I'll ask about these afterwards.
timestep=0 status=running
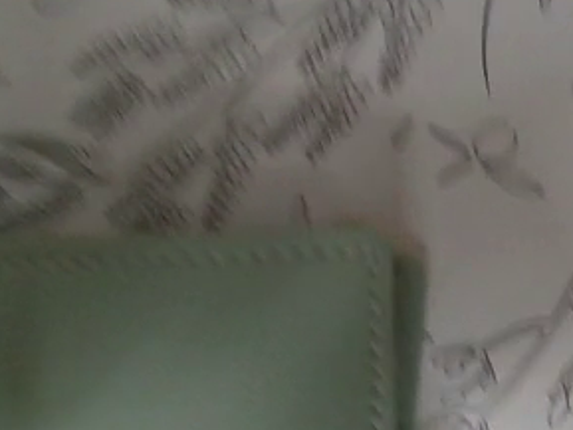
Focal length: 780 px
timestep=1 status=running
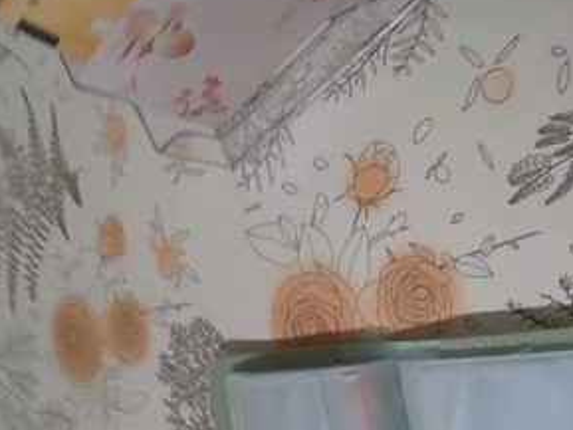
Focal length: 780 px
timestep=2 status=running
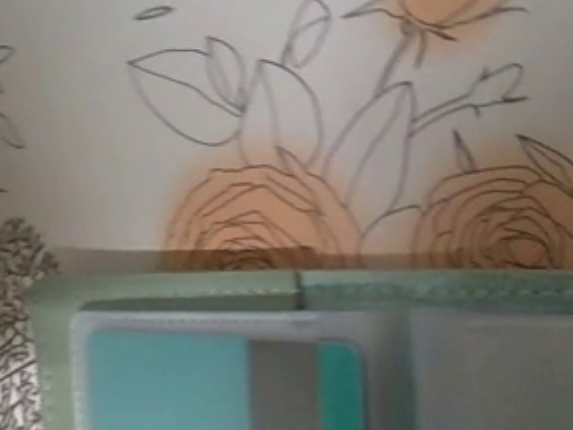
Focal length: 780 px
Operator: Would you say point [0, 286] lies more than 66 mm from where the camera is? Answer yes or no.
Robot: yes
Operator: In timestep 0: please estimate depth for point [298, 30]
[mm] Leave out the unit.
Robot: 124
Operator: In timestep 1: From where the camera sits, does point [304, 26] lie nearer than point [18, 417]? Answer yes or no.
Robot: yes
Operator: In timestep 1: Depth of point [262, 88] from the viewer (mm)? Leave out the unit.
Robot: 265
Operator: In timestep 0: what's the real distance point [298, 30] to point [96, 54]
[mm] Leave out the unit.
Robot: 32
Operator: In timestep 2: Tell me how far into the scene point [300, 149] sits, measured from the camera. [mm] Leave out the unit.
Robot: 119
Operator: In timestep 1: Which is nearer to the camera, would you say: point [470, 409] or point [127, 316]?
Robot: point [470, 409]
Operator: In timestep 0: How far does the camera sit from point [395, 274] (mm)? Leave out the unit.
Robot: 128
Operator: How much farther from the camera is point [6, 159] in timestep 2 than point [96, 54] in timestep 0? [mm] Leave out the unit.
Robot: 31
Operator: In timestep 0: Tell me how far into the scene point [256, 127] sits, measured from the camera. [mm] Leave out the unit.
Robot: 126
